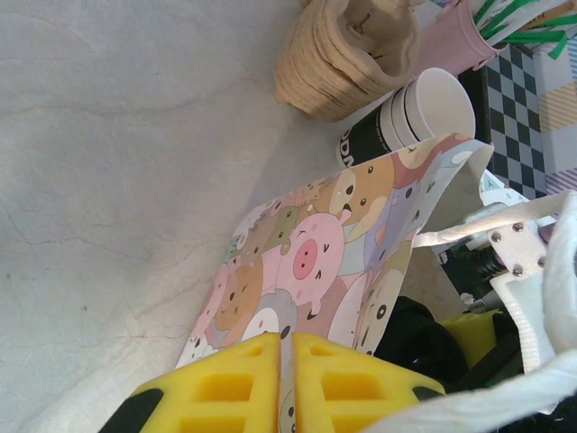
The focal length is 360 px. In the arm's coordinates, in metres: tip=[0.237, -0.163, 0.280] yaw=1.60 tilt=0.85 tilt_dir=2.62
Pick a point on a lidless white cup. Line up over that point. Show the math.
Lidless white cup: at (437, 104)
Spot straight below the gripper: (132, 319)
Gap right in the image: about 0.254 m
Gap up in the image: about 0.213 m
Image right, in the arm's axes = (cos(yaw), sin(yaw)) = (cos(1.60), sin(1.60)) = (-0.029, 1.000)
Image up, in the arm's axes = (-sin(yaw), cos(yaw)) = (-1.000, -0.029)
Move = gap right * image right + gap up * image up = 0.254 * (-0.029, 1.000) + 0.213 * (-1.000, -0.029) = (-0.220, 0.248) m
Target = tip + move = (0.237, -0.163) + (-0.220, 0.248) = (0.017, 0.085) m
Length of the move = sqrt((-0.220)^2 + 0.248^2) = 0.332 m
Lined up before the move (within 0.02 m)? 0.332 >= 0.02, so no
